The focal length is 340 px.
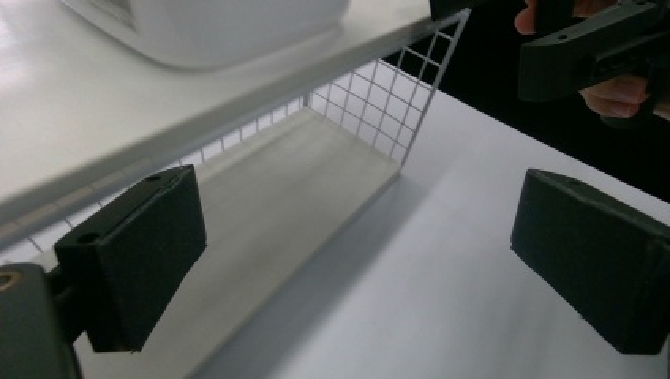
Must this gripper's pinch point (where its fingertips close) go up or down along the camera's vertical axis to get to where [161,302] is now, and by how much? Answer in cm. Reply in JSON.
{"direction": "down", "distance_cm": 2.2}

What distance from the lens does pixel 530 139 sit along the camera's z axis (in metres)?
0.514

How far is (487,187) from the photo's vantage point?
0.427 m

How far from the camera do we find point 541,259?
0.088m

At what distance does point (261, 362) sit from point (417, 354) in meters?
0.123

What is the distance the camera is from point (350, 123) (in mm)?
456

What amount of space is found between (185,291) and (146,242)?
0.219 m

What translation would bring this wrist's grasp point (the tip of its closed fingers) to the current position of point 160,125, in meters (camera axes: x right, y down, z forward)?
(-0.067, -0.023, 0.000)

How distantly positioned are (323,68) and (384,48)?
5.4 cm

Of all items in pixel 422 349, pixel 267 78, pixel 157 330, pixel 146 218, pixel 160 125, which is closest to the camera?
pixel 146 218

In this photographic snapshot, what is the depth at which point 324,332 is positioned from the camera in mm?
274

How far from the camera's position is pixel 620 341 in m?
0.068

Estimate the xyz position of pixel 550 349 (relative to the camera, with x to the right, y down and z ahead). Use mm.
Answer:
(187, 139, 295)

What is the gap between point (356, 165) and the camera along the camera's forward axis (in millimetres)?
392

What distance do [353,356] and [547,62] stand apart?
0.775ft

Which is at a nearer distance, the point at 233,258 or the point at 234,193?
the point at 233,258

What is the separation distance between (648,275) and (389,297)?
0.837 feet

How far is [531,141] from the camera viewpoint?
0.513 m

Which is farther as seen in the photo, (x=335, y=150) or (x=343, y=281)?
(x=335, y=150)

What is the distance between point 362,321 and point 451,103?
39.9 centimetres

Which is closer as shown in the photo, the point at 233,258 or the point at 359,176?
the point at 233,258

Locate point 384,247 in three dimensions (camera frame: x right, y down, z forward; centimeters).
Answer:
(4.9, 5.7, 34.0)

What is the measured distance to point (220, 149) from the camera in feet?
1.226

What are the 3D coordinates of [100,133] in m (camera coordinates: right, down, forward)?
(-0.073, -0.017, 0.105)

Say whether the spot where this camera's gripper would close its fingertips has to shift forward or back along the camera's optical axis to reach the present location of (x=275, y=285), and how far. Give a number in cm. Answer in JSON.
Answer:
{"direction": "forward", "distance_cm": 16.6}

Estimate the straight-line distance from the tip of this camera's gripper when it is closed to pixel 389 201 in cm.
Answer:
27.6

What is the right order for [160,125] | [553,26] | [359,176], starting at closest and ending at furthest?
[160,125] → [553,26] → [359,176]
